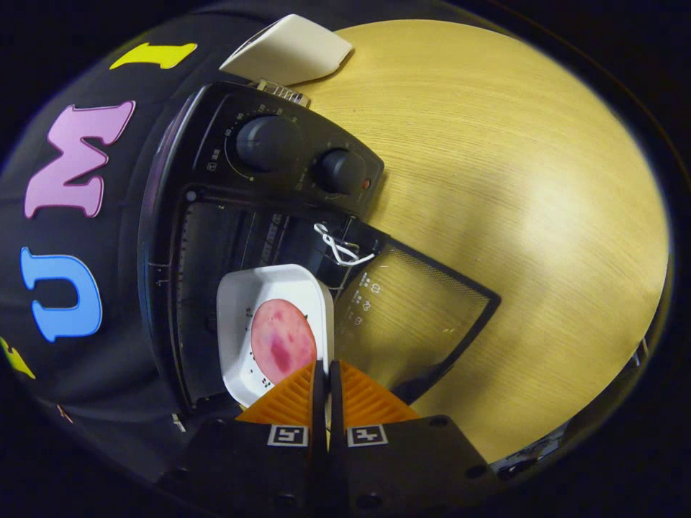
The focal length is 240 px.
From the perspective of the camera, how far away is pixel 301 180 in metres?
0.148

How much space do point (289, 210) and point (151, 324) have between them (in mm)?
131

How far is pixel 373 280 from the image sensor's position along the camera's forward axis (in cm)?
24.6

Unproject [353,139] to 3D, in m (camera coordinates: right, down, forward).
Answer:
(0.008, -0.109, 0.165)

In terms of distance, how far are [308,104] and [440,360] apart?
45.5 centimetres

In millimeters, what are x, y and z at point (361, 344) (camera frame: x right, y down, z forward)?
(19, 111, 252)

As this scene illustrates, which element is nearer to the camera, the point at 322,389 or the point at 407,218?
the point at 322,389

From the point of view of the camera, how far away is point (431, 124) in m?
0.202

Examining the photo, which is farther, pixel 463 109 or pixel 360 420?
pixel 463 109

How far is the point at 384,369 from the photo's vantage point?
0.768 feet

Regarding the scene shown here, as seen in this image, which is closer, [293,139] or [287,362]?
[293,139]

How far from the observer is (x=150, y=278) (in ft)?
0.312

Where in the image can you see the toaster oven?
(239, 237)

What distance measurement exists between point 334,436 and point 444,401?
19.6 cm

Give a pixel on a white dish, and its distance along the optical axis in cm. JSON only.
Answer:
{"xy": [268, 288], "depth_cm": 18.8}

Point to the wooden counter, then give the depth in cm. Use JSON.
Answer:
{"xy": [512, 180], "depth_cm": 16.0}

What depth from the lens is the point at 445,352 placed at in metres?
0.195

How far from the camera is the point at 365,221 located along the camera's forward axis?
10.04 inches

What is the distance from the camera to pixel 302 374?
0.121m

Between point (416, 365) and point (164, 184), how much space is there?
26.4 centimetres
